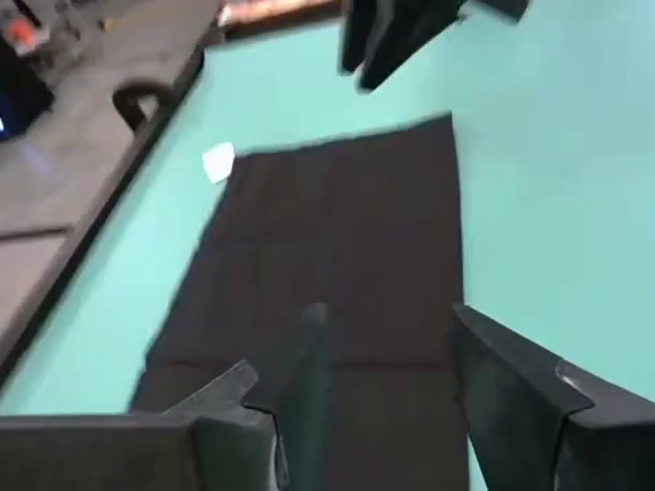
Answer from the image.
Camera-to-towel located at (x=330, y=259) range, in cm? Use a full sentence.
Relative to the camera, the towel located at (x=330, y=259) sits at a depth of 33.7 cm.
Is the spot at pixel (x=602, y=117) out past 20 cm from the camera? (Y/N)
Y
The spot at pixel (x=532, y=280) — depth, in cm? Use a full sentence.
The camera is separated from the spot at pixel (x=532, y=280) by 27.0 cm.
